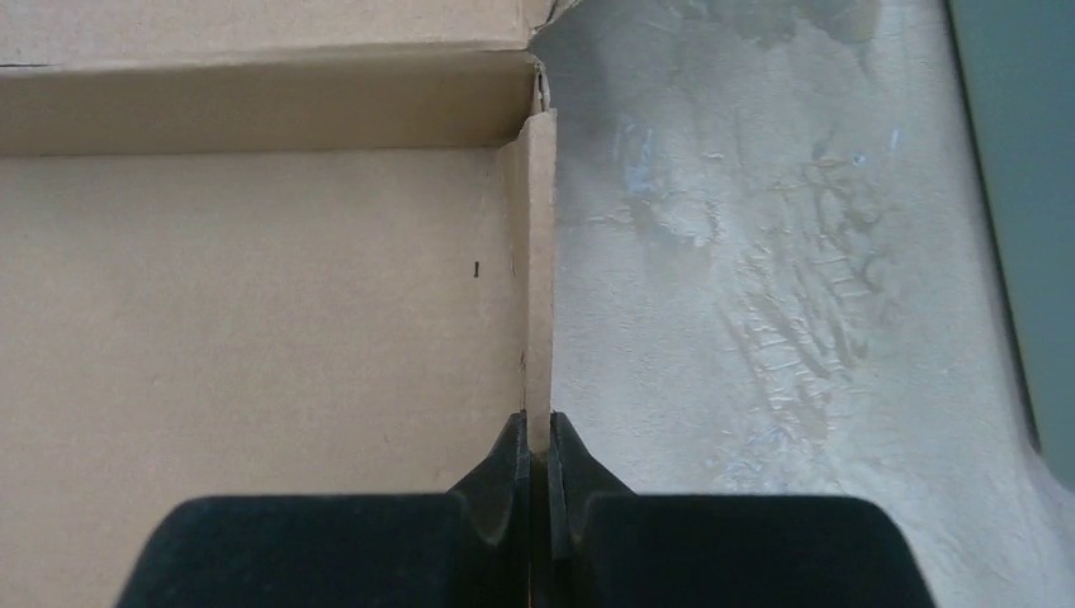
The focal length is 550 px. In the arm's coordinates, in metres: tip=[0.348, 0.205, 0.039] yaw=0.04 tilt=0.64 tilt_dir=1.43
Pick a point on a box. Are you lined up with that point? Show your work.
Box: at (278, 164)
Where the gripper would land if it went straight down: (530, 378)
Error right in the image ≈ -0.075 m
Error up in the image ≈ 0.067 m
Image right, in the arm's axes = (cos(yaw), sin(yaw)) = (cos(0.04), sin(0.04)) = (0.999, 0.040)
Image up, in the arm's axes = (-sin(yaw), cos(yaw)) = (-0.040, 0.999)
Move = error right × image right + error up × image up = -0.075 × (0.999, 0.040) + 0.067 × (-0.040, 0.999) = (-0.078, 0.064) m
Target = tip + move = (0.348, 0.205) + (-0.078, 0.064) = (0.270, 0.269) m
Distance to move = √((-0.078)² + 0.064²) = 0.101 m
Lined up (within 0.02 m)? 0.101 ≥ 0.02, so no
